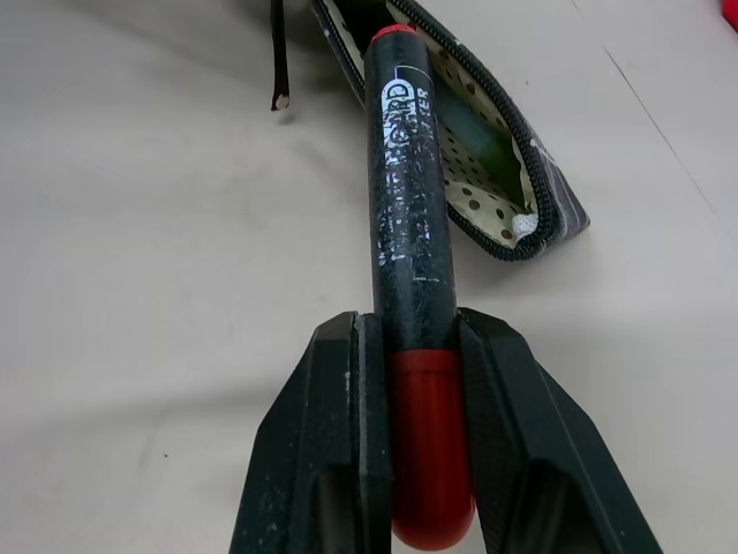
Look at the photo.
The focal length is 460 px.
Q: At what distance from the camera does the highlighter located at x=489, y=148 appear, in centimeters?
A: It's about 18.7 cm away.
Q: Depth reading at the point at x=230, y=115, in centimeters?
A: It's about 22.6 cm away.
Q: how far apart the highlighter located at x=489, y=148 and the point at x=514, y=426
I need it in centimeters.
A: Straight line: 14.9 cm.
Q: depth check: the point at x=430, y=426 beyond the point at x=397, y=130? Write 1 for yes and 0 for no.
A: 0
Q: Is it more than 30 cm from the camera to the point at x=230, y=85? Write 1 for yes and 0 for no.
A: 0
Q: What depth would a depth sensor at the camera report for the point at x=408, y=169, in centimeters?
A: About 10.4 cm.
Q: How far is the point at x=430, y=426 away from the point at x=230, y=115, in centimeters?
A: Straight line: 19.8 cm.
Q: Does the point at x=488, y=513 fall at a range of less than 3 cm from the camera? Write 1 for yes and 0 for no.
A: 0
